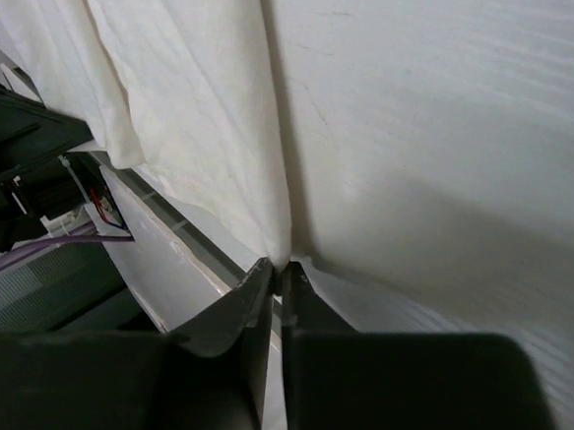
Input: Depth estimate for the cream cloth at (176, 111), please. Give it in inches. Leave out the unit.
Output: 6.9
Input: What is the Euclidean distance between the cream cloth at (176, 111) and the spot at pixel (569, 274)? Give it in inches. Leave out the unit.
Output: 6.2
Input: camera to the spot at pixel (206, 212) distance pls
Give it in inches. Leave out the unit.
Output: 9.0
Input: farther from camera: the spot at pixel (470, 44) or the spot at pixel (301, 28)?
Output: spot at pixel (301, 28)
Input: Depth check: which is nearer the camera, the spot at pixel (569, 274) or the spot at pixel (264, 82)?
Output: spot at pixel (569, 274)
Input: How far does the camera sit from the spot at pixel (484, 206)? Give it in inches. Leave out the unit.
Output: 3.1
